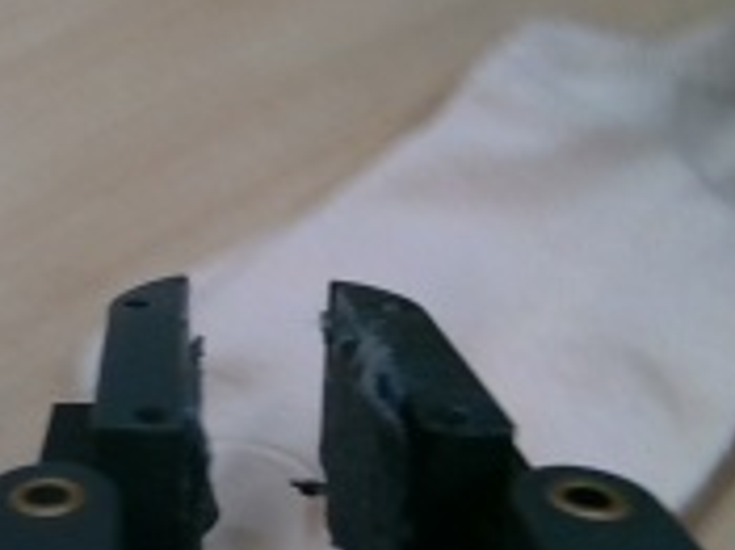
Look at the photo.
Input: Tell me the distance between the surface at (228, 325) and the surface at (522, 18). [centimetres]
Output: 14.2
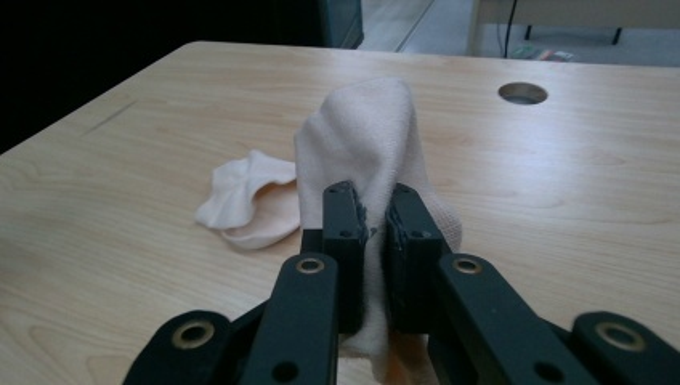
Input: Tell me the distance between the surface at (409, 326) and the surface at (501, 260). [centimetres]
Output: 18.0
